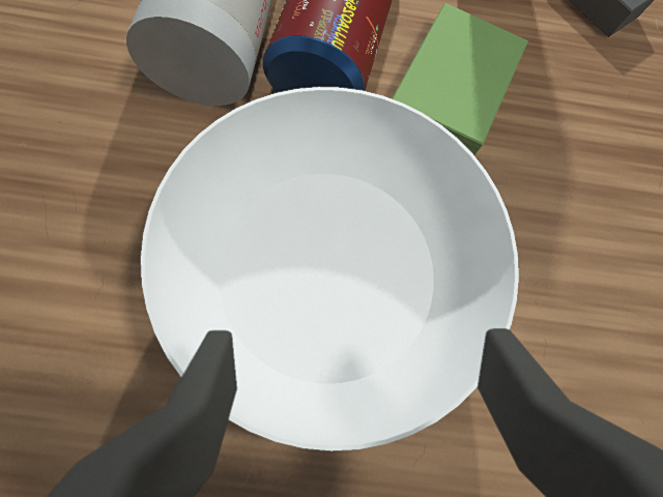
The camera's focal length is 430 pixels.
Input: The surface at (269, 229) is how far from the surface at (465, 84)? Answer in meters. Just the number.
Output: 0.134
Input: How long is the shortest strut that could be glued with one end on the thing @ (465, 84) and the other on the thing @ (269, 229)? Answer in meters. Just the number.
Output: 0.031
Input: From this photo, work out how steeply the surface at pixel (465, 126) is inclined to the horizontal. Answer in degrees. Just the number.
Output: 0
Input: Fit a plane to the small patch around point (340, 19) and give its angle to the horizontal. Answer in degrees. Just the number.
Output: 15
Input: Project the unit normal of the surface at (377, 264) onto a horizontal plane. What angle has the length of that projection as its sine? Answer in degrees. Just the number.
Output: 0
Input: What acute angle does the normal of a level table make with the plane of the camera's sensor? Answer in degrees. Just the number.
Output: 72
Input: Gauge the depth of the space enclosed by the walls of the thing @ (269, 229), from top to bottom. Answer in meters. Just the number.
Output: 0.040
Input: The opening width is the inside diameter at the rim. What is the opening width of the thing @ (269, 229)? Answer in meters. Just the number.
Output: 0.144
